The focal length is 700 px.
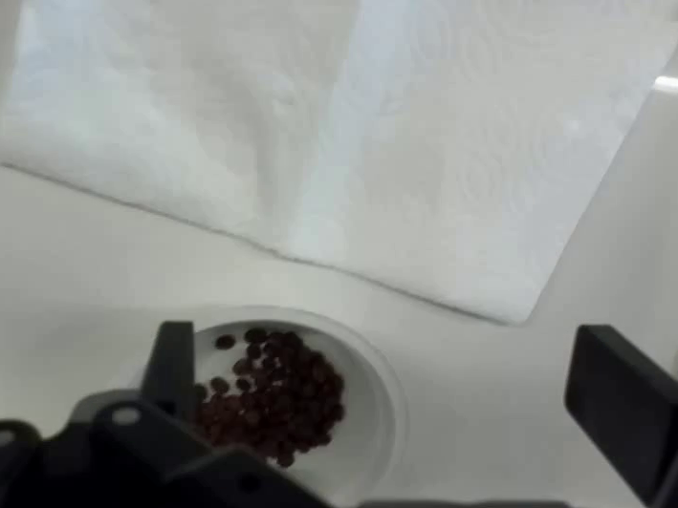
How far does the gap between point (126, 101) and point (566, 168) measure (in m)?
0.217

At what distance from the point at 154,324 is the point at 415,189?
15.0cm

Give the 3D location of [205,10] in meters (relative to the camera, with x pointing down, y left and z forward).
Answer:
(-0.106, 0.058, 0.301)

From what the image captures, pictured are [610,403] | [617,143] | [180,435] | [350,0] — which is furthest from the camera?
[617,143]

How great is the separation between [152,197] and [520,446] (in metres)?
0.272

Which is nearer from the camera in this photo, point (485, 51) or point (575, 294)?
point (485, 51)

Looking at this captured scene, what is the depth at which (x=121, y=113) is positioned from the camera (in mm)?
310

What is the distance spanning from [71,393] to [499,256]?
24.1 centimetres

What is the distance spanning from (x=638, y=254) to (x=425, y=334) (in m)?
0.119

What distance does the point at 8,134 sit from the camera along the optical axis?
30.3cm

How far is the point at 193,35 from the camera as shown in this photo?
304 mm

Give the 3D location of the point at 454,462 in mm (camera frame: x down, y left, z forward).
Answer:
(129, -70, 441)

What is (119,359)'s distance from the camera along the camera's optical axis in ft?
1.192

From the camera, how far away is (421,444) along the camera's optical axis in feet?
1.409

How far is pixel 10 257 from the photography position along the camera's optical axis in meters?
0.328

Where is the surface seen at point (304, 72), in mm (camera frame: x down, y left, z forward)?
(-83, 16, 321)

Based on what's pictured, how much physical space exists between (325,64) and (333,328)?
13.4 cm

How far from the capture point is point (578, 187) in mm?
374

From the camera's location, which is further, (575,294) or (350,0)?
(575,294)

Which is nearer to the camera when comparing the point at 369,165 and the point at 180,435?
the point at 180,435

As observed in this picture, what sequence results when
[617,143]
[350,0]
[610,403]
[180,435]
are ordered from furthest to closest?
[617,143] → [350,0] → [610,403] → [180,435]

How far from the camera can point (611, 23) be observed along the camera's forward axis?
34.1cm

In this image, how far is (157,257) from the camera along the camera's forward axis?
1.128ft
